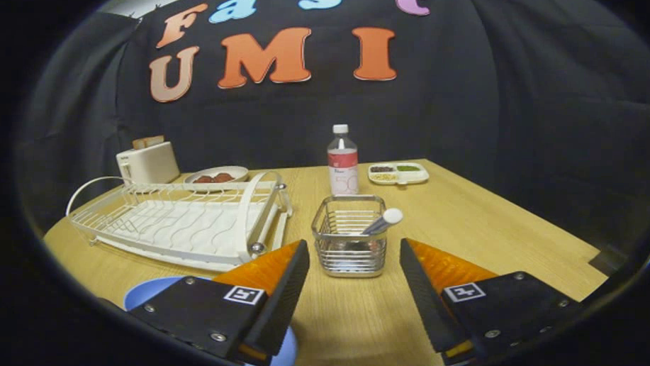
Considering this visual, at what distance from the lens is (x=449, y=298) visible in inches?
2.65

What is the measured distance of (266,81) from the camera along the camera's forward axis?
69.5 cm

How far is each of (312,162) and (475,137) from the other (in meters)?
0.641

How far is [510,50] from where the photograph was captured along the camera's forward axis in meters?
0.517

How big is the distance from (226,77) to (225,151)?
0.999ft

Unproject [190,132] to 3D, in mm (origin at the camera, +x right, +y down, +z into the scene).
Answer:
(-518, -203, 761)

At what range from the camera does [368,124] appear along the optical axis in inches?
29.41

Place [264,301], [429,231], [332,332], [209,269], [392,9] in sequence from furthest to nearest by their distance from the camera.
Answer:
[392,9], [429,231], [209,269], [332,332], [264,301]

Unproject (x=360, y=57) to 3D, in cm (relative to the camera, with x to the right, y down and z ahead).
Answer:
(11.0, -47.7, 66.3)

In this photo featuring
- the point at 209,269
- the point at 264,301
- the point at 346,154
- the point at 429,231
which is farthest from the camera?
the point at 346,154

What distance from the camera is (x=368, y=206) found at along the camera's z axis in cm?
43.2

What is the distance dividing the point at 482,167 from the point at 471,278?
0.930 metres

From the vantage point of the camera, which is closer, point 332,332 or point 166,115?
point 332,332

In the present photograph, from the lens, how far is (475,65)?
25.20 inches

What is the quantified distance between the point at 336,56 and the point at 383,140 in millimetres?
369

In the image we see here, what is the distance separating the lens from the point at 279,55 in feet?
2.168

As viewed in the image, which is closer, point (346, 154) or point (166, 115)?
point (346, 154)

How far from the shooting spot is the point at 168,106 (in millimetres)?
726

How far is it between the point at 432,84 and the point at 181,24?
1075mm

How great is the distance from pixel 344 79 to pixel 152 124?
2.649 ft

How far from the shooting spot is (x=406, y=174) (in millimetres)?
579

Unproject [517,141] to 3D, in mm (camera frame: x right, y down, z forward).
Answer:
(730, -164, 646)

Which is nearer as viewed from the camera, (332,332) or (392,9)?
(332,332)
